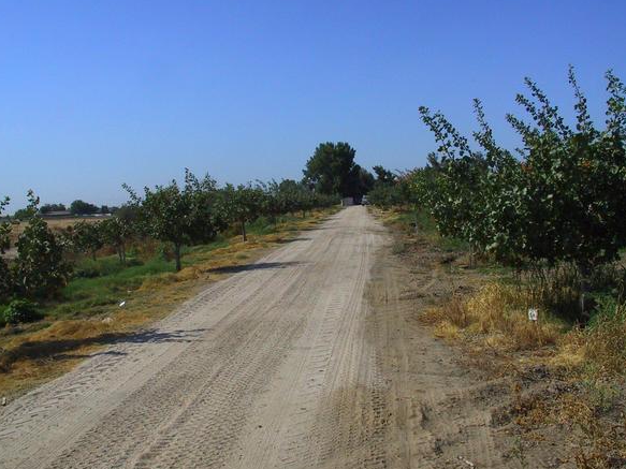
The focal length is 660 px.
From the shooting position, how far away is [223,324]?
11.5 m

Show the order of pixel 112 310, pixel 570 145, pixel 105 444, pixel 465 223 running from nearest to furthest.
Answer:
pixel 105 444 → pixel 570 145 → pixel 465 223 → pixel 112 310

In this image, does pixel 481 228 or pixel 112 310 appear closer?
pixel 481 228

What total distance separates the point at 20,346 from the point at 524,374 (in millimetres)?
8258

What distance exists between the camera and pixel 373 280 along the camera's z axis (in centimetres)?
1712

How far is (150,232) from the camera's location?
2306cm

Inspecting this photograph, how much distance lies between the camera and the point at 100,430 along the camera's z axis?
20.3 ft

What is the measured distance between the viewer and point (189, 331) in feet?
36.5

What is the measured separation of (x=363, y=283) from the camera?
16.5 m

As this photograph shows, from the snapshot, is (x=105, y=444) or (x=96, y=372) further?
(x=96, y=372)

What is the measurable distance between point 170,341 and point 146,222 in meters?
13.6

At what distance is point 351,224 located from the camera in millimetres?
49931

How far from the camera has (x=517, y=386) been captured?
21.5 ft

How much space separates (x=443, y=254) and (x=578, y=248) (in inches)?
544

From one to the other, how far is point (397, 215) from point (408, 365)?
181ft

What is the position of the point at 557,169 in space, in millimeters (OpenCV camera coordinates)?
(3355, -897, 9008)

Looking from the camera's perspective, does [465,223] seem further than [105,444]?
Yes

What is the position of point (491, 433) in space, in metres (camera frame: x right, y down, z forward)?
(1.54, 1.72, 5.69)

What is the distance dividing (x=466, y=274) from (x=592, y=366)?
10484 millimetres

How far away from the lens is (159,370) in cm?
840

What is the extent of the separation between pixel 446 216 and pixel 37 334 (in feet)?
27.2

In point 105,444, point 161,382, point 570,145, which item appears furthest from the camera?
point 570,145

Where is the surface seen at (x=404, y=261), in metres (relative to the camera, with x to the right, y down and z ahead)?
(3.06, 0.90, 22.02)
